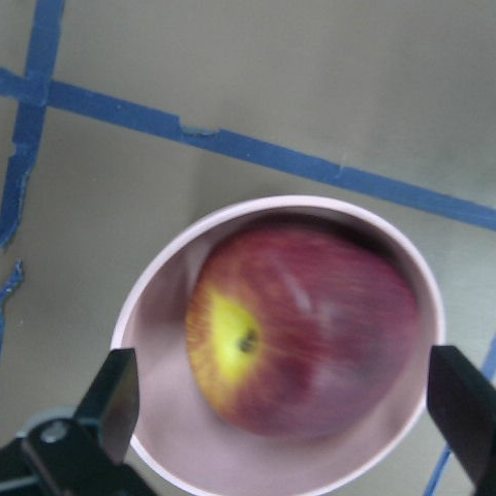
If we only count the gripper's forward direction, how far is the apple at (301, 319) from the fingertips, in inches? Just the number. 0.7
